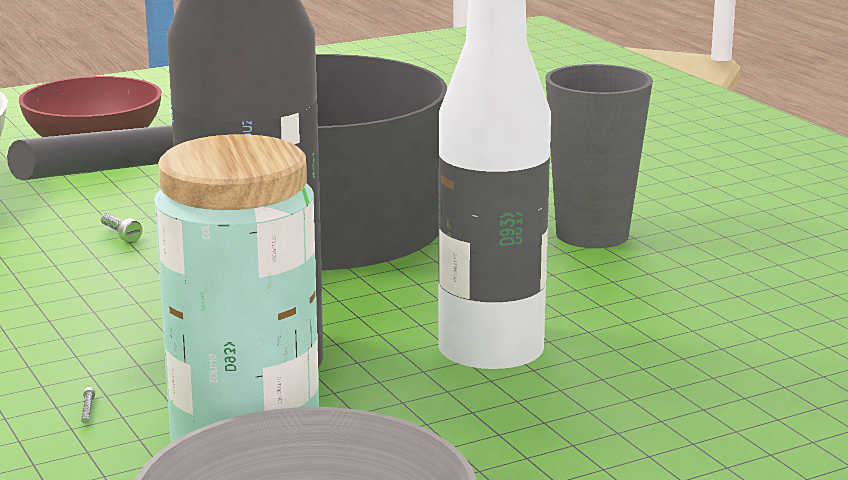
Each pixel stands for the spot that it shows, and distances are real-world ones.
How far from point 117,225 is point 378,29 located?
3.22 metres

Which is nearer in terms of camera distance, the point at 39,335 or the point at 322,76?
the point at 39,335

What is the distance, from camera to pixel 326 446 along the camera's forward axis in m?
0.76

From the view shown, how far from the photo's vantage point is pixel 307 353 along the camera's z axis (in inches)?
30.50

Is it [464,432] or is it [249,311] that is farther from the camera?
[464,432]

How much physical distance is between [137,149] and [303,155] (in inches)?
7.54

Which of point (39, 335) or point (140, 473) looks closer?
point (140, 473)

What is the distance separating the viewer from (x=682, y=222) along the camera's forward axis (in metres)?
1.09

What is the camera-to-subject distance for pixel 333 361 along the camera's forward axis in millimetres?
895

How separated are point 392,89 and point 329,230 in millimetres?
160

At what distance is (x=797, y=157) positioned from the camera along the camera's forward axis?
1220mm

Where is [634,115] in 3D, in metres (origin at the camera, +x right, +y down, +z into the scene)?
(0.133, -0.078, 1.015)

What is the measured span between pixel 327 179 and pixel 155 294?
126 millimetres

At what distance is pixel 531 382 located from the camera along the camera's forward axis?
0.87 m

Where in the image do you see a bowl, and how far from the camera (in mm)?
(90,102), 1286 mm

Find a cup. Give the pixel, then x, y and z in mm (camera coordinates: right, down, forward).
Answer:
(596,150), at (109, -57, 1018)

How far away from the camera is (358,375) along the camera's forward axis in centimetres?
87.9

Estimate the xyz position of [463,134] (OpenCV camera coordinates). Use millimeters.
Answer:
(21, -55, 842)

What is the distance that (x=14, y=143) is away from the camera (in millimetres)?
862
